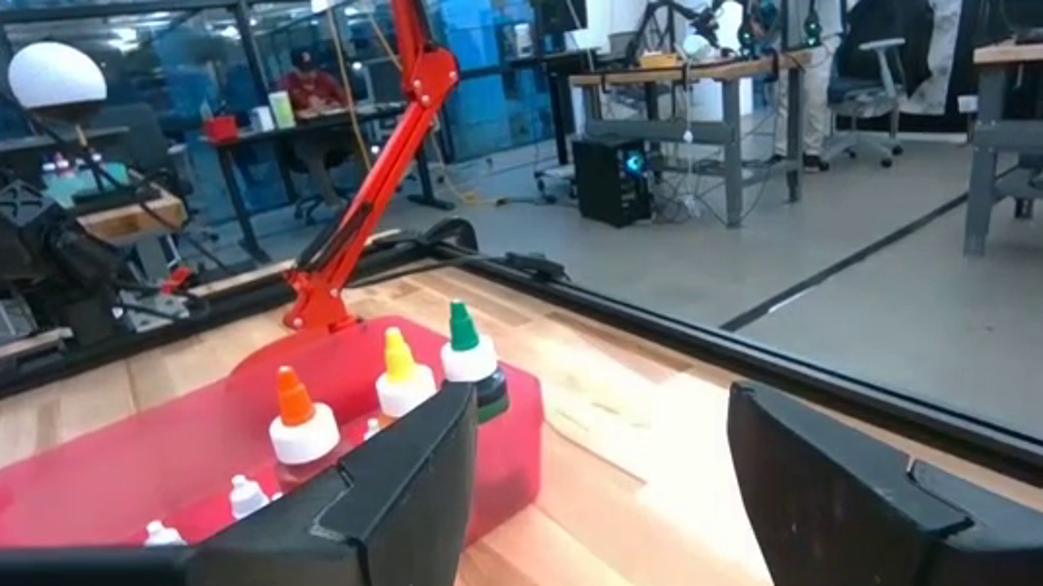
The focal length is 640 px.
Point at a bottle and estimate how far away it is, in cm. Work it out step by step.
Position in the image: (469, 357)
Endpoints: (450, 314), (492, 417)
Span in pixels = sqrt((492 - 450)**2 + (417 - 314)**2) = 111 px
True span ~ 5.6 cm
Depth = focal length * true span / span in pixels = 640 * 5.6 / 111 = 32.3 cm
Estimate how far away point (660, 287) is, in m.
2.690
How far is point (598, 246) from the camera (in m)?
3.292
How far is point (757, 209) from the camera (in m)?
3.570
